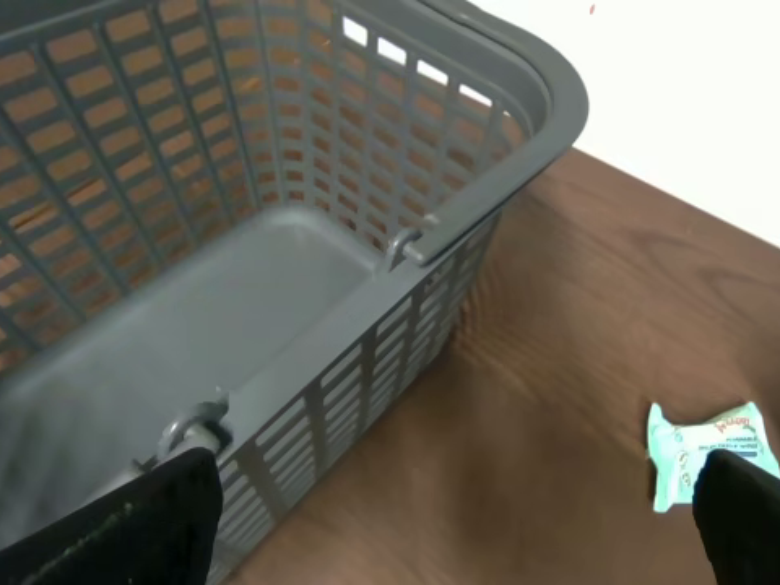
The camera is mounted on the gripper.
The approach depth from the fingertips to the pale green wipes packet is about 26 centimetres.
Measured left/right from the fingertips, the pale green wipes packet sits 19 centimetres to the right.
